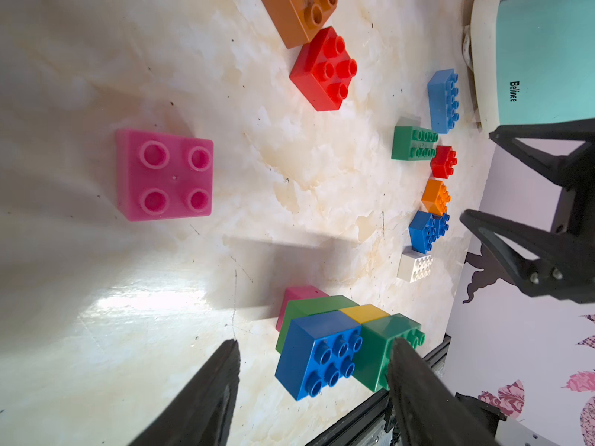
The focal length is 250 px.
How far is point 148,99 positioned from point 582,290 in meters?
0.25

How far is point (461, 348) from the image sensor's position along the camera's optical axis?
0.68m

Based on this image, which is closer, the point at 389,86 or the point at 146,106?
the point at 146,106

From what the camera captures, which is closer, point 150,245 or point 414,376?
point 414,376

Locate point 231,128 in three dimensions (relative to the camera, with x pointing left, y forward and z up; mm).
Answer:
(33, 130, 46)

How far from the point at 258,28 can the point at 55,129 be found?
9.7cm

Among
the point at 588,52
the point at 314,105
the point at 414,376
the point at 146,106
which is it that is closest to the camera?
the point at 414,376

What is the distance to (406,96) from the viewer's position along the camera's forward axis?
0.25 m

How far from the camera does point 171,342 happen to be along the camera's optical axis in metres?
0.14

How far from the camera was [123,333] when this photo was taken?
119 mm

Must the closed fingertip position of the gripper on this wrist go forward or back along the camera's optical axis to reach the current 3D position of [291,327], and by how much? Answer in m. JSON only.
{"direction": "forward", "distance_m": 0.038}

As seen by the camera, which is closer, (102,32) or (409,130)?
(102,32)

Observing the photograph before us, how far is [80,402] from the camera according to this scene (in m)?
0.11

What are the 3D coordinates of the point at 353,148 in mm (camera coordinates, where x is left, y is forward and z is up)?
(-47, 204, 58)

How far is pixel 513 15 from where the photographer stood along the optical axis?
27.5 centimetres

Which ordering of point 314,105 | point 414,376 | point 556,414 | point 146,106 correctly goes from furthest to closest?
point 556,414 → point 314,105 → point 146,106 → point 414,376

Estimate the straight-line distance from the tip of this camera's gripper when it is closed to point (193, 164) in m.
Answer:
0.08

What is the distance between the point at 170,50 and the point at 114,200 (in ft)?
0.20

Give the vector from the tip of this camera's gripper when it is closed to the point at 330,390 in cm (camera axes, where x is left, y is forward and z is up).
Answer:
(-3.1, 17.4, -12.0)

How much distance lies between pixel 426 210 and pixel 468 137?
0.20 meters

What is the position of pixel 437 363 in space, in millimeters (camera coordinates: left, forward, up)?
(-362, 632, -336)

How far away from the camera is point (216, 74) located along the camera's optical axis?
119mm

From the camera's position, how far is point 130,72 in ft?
0.32

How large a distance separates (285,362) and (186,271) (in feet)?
0.22

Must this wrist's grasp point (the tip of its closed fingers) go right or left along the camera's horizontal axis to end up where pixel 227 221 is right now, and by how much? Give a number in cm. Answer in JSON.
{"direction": "left", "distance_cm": 4.4}

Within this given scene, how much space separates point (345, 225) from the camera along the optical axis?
220mm

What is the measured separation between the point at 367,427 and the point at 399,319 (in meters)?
0.28
